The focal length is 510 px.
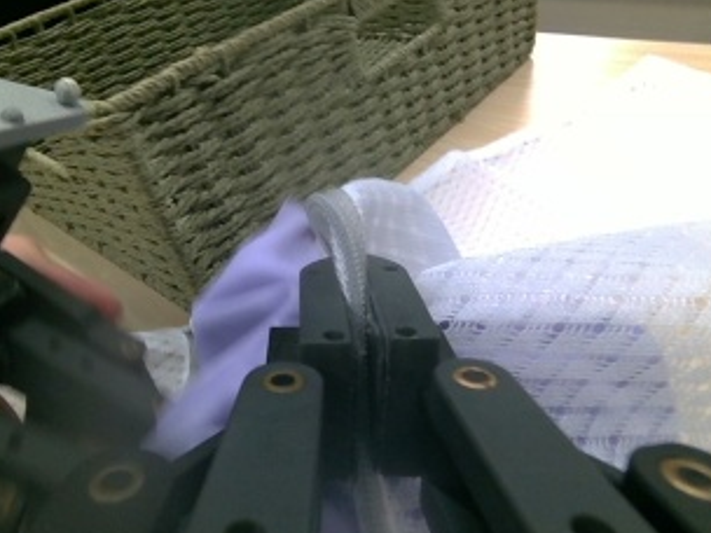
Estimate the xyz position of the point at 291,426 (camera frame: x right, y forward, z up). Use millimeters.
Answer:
(-8, 61, -19)

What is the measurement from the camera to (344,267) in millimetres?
107

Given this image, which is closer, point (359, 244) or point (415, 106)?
point (359, 244)

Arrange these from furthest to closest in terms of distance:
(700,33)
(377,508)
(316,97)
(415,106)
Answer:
(700,33) > (415,106) > (316,97) > (377,508)

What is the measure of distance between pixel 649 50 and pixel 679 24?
84.8 centimetres

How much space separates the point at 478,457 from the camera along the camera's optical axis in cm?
5.9

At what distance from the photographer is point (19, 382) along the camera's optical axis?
4.81 inches

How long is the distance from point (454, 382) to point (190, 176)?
0.608 feet

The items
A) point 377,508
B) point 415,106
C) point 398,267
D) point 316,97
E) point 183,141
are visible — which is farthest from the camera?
point 415,106

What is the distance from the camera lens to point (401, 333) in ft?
0.270

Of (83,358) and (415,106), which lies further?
(415,106)

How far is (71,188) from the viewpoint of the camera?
279mm

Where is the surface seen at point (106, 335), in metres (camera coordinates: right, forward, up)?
(-0.069, 0.135, -0.019)

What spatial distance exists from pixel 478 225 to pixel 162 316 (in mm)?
180

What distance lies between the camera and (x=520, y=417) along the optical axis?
6.4cm

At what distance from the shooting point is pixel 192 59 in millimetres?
205

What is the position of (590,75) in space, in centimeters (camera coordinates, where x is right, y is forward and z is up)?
(17.5, 40.0, 14.4)

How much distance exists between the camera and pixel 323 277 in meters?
0.107

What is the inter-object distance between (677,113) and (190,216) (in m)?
0.307

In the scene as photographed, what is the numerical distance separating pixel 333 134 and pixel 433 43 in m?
0.104

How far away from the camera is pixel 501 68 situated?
0.409 meters

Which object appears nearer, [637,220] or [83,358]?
[83,358]

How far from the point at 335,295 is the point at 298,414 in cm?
3.4
